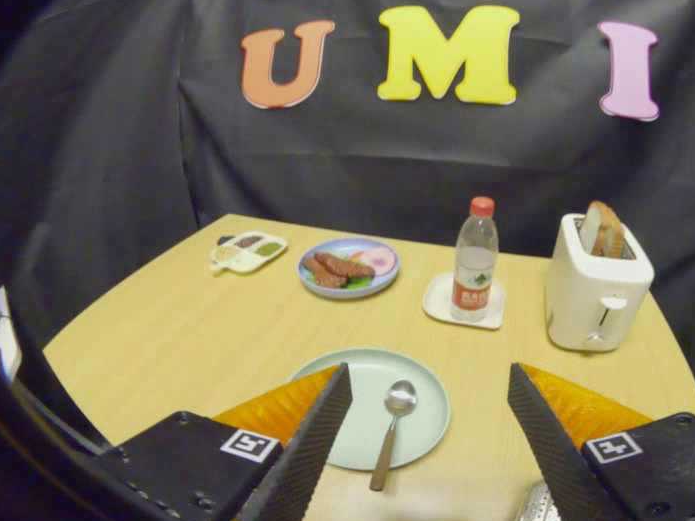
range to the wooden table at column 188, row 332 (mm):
534
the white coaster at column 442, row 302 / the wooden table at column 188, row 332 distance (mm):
476
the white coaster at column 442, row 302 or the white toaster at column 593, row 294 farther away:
white coaster
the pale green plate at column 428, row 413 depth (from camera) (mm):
347
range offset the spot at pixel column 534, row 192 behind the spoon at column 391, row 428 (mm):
335
